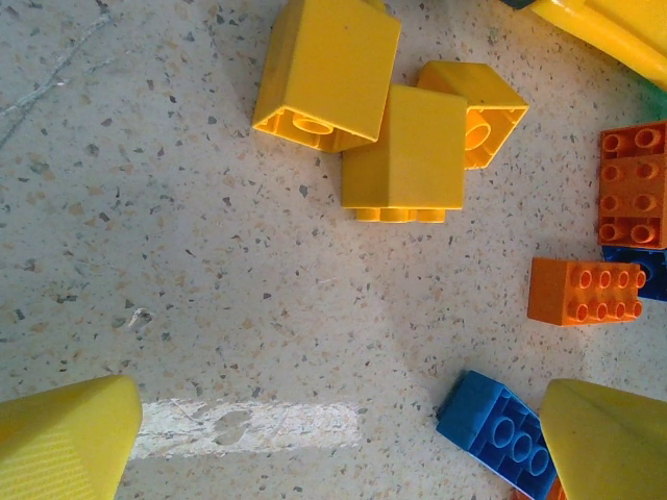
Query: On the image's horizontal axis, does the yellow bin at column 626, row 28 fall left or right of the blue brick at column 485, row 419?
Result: Right
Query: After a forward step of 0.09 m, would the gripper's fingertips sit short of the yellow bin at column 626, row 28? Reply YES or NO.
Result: YES
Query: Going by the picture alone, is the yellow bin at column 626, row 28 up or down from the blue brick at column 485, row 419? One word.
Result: Up
